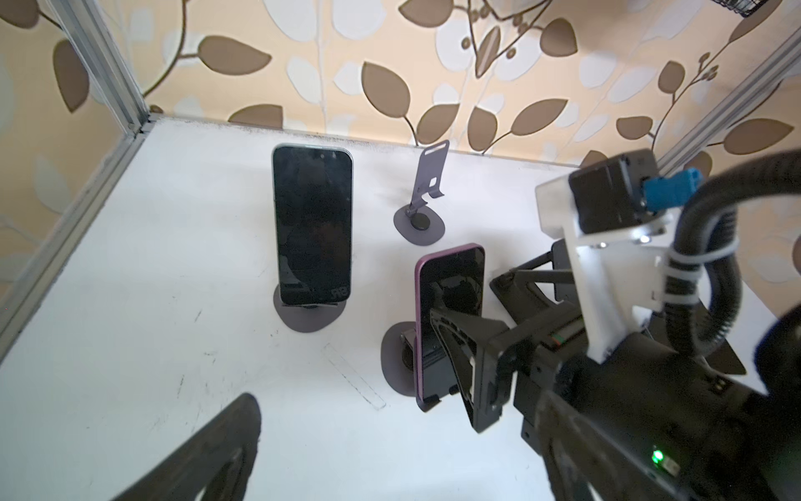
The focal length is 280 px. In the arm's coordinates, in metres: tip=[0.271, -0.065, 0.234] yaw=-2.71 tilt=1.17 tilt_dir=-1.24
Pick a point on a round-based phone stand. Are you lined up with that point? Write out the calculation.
Round-based phone stand: pixel (396, 352)
Where the gripper would land, going straight down: (343, 469)
Gap right in the image ≈ 0.049 m
Gap up in the image ≈ 0.105 m
Image right, in the arm's axes = (cos(yaw), sin(yaw)) = (cos(-2.71), sin(-2.71)) = (-0.908, -0.418)
Image up, in the arm's axes = (-sin(yaw), cos(yaw)) = (0.418, -0.908)
Move = gap right · image right + gap up · image up = 0.049 · (-0.908, -0.418) + 0.105 · (0.418, -0.908) = (-0.001, -0.116) m
New position = tip + move = (0.271, -0.065) + (-0.001, -0.116) = (0.270, -0.181) m
Length of the move = √((-0.001)² + (-0.116)²) = 0.116 m
Lined up (within 0.02 m)? 0.116 ≥ 0.02, so no
